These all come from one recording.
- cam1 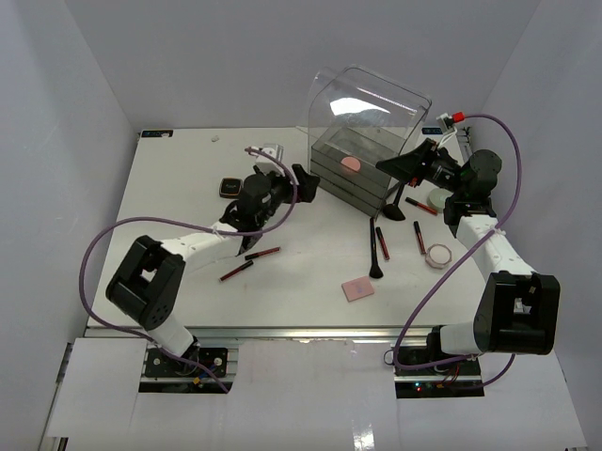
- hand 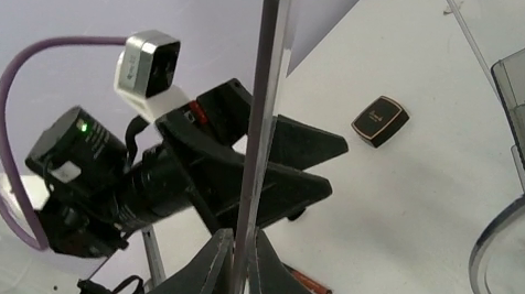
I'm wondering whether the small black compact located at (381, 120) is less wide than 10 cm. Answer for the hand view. Yes.
